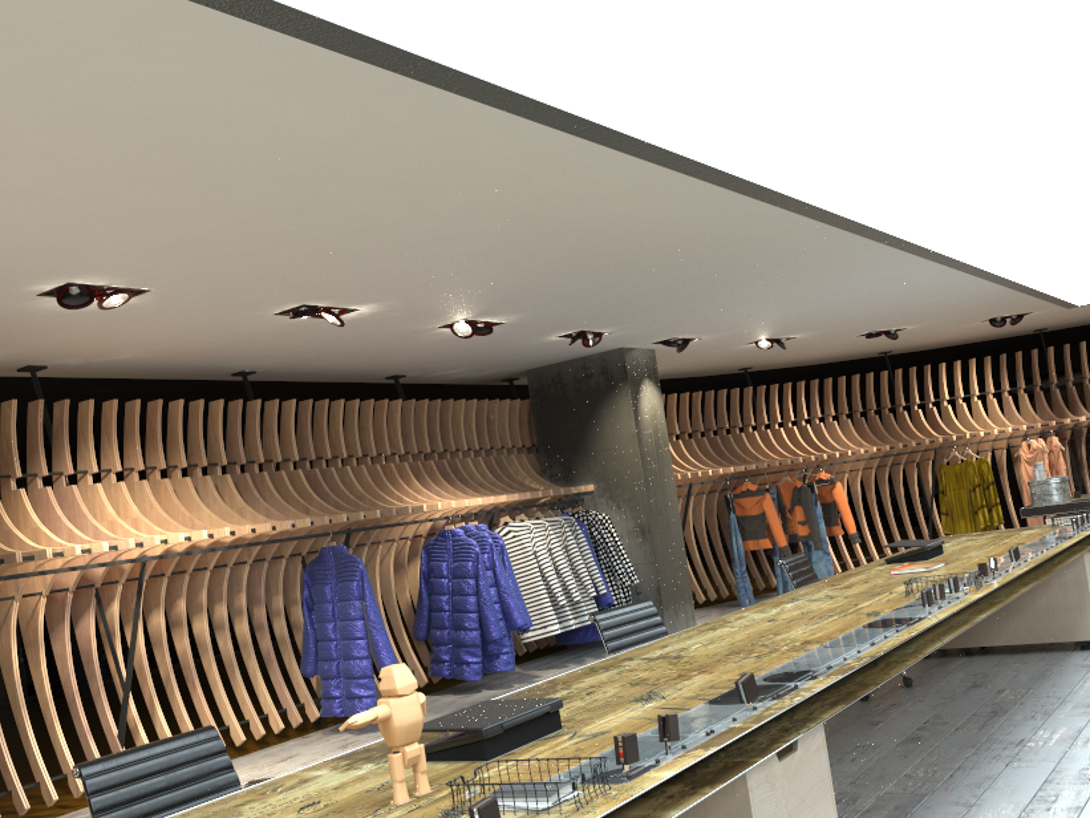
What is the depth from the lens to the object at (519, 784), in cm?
244.1
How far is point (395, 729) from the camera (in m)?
2.557
